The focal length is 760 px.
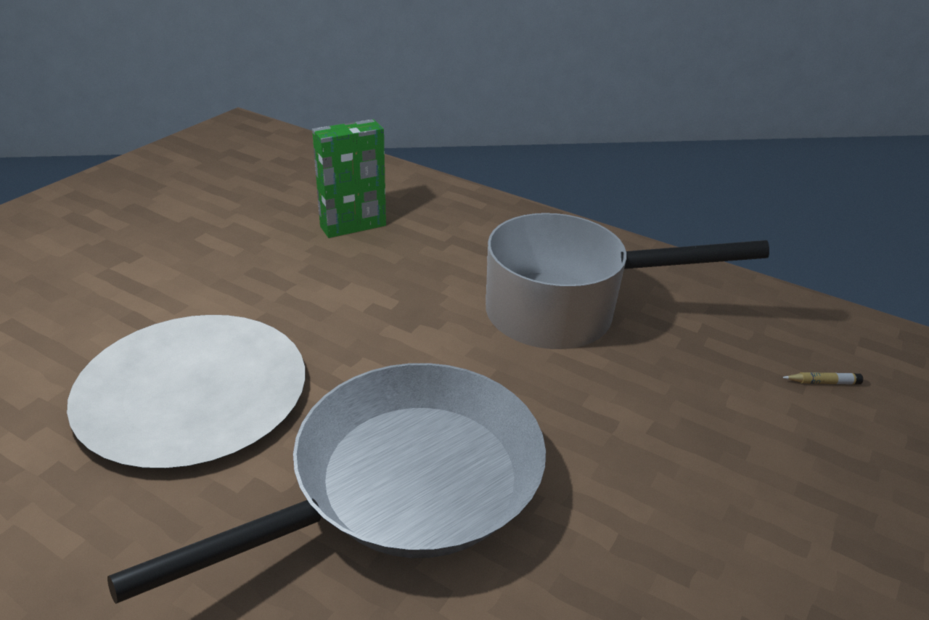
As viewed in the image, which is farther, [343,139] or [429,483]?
[343,139]

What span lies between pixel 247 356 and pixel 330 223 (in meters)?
0.286

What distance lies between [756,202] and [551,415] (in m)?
2.374

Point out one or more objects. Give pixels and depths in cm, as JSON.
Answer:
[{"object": "pan", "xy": [390, 471], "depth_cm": 75.7}, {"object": "plate", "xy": [186, 391], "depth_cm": 83.7}]

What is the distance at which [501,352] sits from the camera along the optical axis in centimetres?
92.1

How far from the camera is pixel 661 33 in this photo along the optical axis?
3.051 meters

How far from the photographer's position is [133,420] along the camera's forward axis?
0.799 meters

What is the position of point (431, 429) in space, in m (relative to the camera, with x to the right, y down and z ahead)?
(-0.035, 0.126, 0.806)

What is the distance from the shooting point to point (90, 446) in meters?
0.752

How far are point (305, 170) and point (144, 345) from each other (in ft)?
1.641

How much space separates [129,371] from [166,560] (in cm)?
32.6

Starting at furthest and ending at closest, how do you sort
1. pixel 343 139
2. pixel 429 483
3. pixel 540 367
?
pixel 343 139, pixel 540 367, pixel 429 483

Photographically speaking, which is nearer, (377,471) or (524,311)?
(377,471)

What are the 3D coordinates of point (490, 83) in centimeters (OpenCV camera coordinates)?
(10.6, -90.9, 307.1)

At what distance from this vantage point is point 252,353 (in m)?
0.888

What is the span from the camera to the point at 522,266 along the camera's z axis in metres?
1.044

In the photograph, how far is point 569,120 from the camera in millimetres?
3217

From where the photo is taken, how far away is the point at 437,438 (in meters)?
0.797
